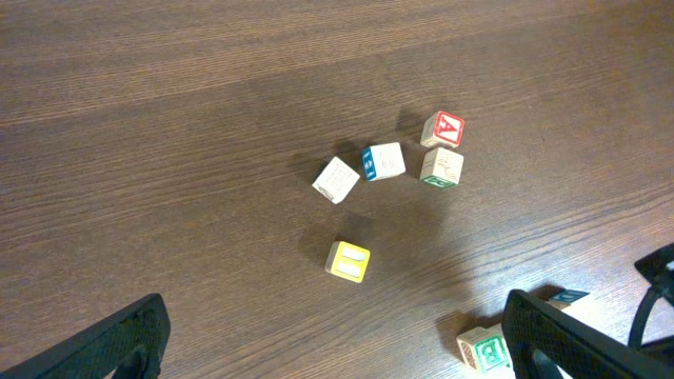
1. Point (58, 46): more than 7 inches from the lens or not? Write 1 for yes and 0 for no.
1
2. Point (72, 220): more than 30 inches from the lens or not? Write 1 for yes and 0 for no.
0
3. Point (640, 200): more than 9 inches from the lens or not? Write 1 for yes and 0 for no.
1
